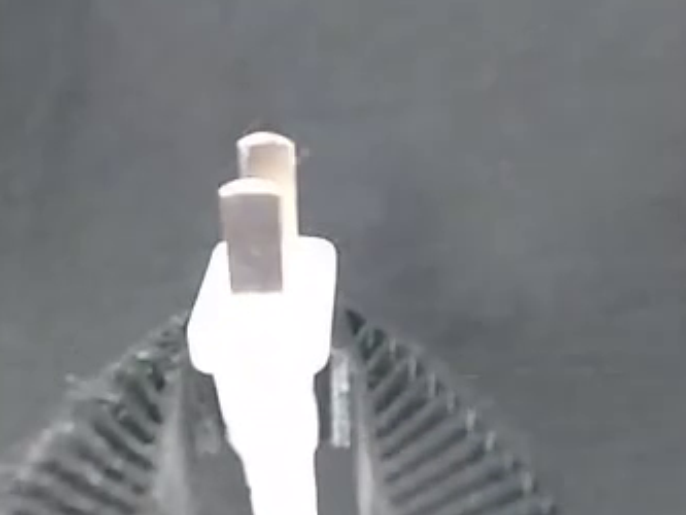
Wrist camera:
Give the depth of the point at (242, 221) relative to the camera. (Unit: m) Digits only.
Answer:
0.112
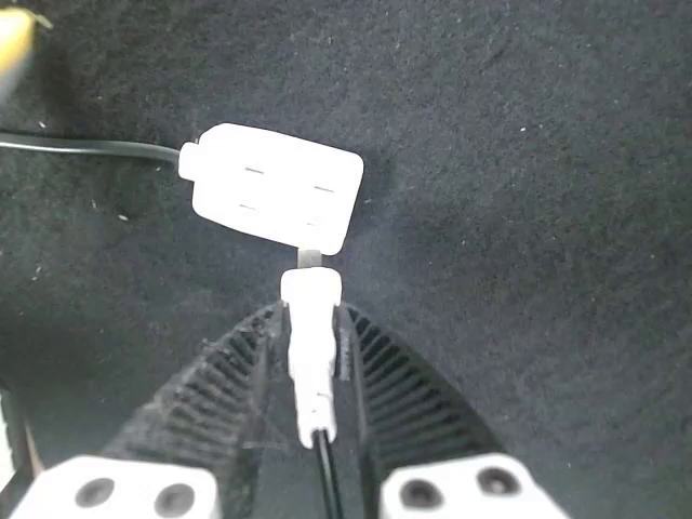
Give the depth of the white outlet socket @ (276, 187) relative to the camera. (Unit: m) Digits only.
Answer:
0.149
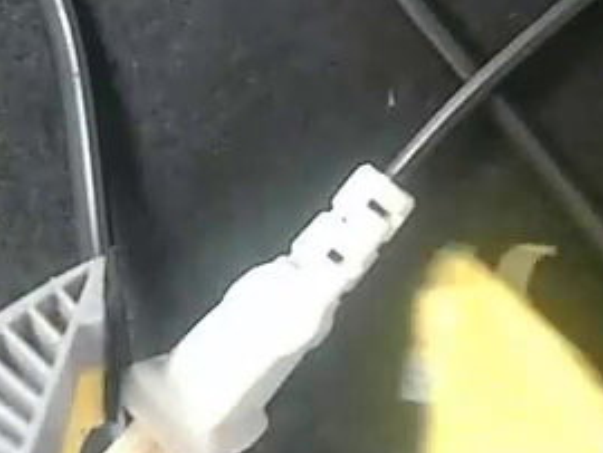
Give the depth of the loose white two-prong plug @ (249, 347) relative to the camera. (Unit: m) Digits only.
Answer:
0.116
